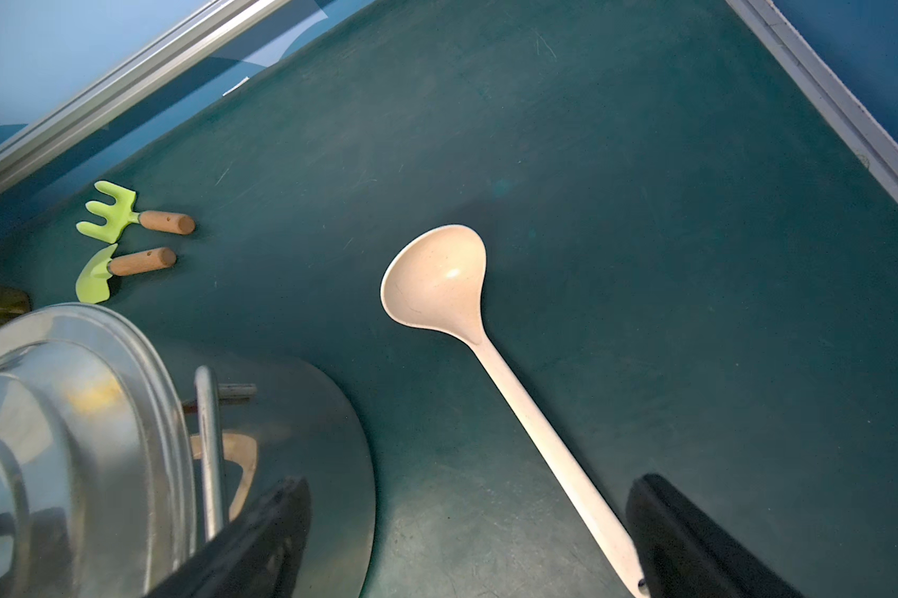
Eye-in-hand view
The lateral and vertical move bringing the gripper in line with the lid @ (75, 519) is 0.155 meters left and 0.049 meters down.
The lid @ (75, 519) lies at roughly 0.142 meters from the camera.
